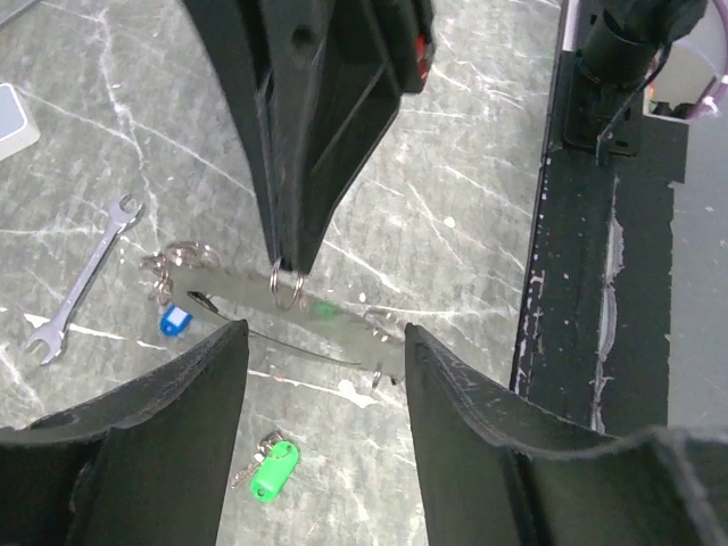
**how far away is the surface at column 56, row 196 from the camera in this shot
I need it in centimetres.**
47.5 cm

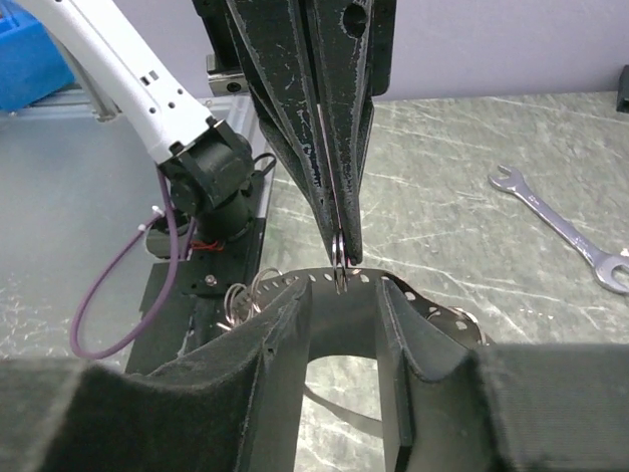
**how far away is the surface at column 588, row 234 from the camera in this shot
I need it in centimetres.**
49.5 cm

